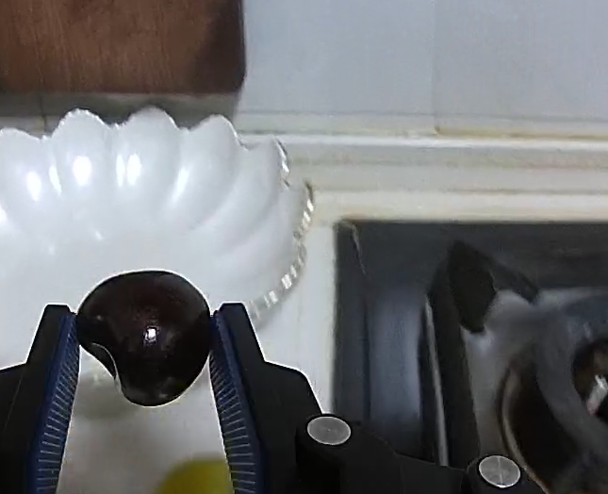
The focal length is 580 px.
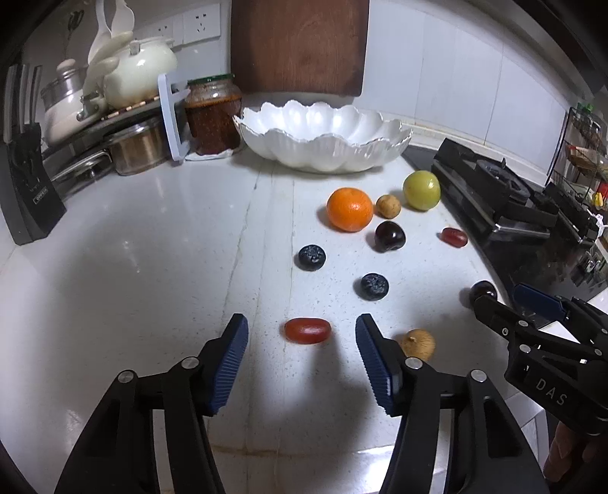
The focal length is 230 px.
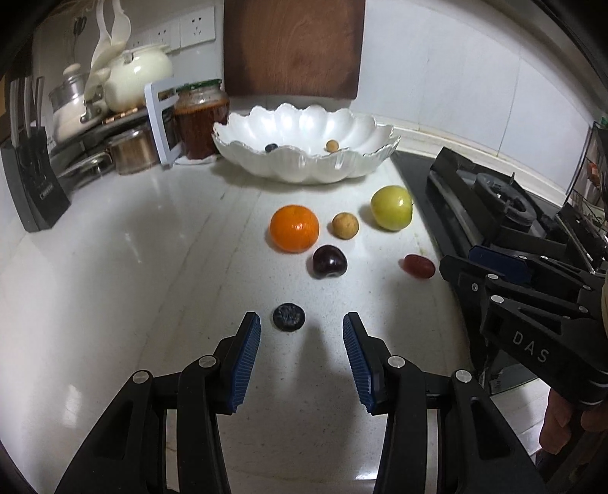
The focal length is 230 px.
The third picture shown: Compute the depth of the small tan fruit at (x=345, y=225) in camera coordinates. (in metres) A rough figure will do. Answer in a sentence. Relative to the camera, the small tan fruit at (x=345, y=225) sits at a depth of 0.22 meters.
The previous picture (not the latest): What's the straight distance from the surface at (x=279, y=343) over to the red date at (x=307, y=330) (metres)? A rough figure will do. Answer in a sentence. distance from the surface at (x=279, y=343) to the red date at (x=307, y=330) is roughly 0.02 meters
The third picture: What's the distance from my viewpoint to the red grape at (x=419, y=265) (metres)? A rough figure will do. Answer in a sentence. The red grape at (x=419, y=265) lies at roughly 0.20 meters from the camera.
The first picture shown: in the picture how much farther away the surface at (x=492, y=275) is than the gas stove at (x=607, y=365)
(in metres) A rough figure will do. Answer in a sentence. The difference in camera distance, the surface at (x=492, y=275) minus the gas stove at (x=607, y=365), is 0.04 meters.
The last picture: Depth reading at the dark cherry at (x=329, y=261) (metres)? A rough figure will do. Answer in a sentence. Seen from the camera, the dark cherry at (x=329, y=261) lies at a depth of 0.19 meters.
